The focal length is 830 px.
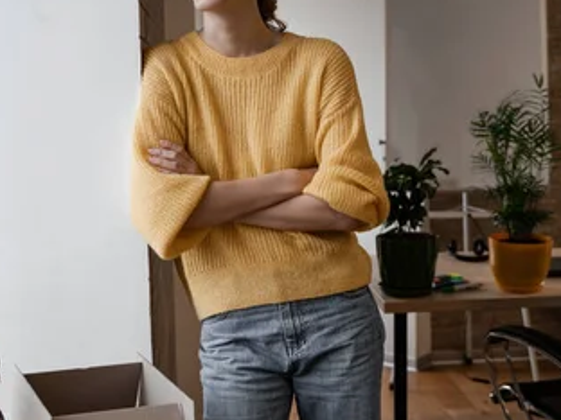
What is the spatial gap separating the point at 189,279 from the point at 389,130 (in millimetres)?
3062

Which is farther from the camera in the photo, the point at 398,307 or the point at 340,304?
the point at 398,307

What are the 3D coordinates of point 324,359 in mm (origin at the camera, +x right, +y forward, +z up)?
(81, 1561, -277)

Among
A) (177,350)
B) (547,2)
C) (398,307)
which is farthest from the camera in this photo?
(547,2)

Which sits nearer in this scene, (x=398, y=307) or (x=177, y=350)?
(x=398, y=307)

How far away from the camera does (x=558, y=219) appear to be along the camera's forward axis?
4841 mm

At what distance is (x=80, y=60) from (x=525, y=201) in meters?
1.41

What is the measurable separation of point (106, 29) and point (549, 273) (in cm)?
170

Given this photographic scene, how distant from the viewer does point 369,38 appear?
178 inches

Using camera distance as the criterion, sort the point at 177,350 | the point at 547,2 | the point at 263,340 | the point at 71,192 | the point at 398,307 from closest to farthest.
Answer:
the point at 263,340
the point at 71,192
the point at 398,307
the point at 177,350
the point at 547,2

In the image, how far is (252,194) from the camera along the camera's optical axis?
1536 mm

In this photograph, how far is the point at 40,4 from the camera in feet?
6.41

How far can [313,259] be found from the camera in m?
1.56

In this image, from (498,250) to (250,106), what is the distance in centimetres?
125

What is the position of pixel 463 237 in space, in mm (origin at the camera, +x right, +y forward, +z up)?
(1020, 4694, -153)

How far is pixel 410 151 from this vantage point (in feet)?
14.9

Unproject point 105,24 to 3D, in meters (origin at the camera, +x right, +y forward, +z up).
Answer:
(-0.42, 1.97, 0.45)

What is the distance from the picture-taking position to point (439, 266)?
3041 mm

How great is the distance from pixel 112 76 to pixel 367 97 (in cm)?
275

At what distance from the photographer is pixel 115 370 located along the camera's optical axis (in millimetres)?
1758

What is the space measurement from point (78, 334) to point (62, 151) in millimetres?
450

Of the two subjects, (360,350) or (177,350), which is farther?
(177,350)

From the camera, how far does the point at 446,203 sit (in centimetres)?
474
